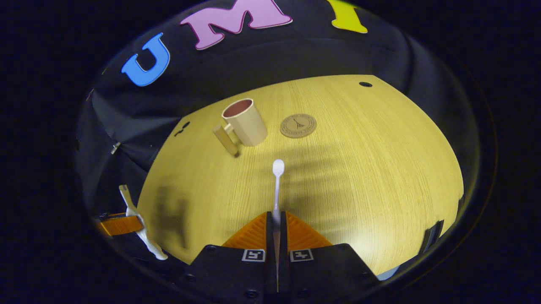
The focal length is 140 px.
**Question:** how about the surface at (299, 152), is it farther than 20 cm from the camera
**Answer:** Yes.

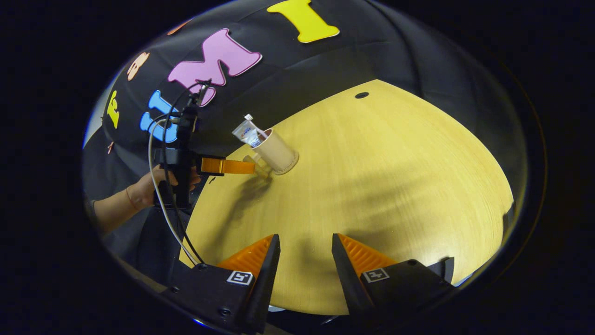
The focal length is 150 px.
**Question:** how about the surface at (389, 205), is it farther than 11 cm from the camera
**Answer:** Yes.

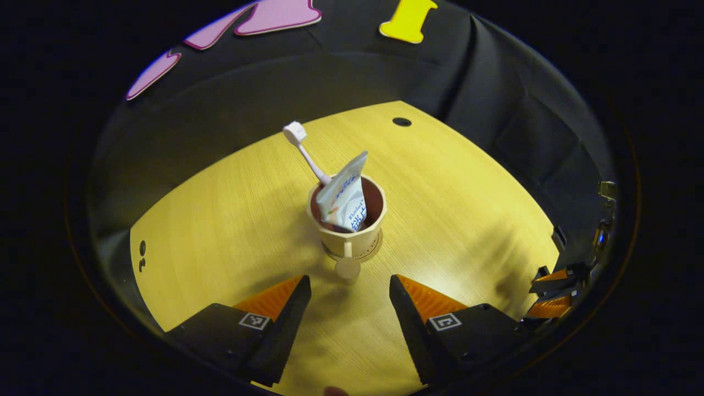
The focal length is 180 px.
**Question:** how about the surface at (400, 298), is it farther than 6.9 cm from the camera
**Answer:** Yes.

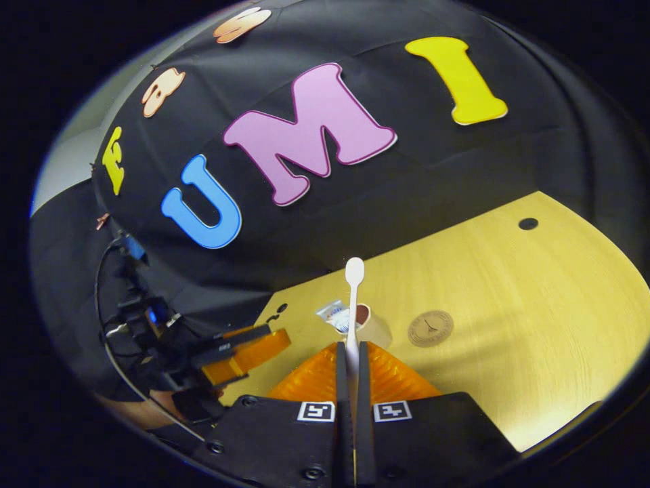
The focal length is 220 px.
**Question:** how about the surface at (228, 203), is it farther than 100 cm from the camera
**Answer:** No.

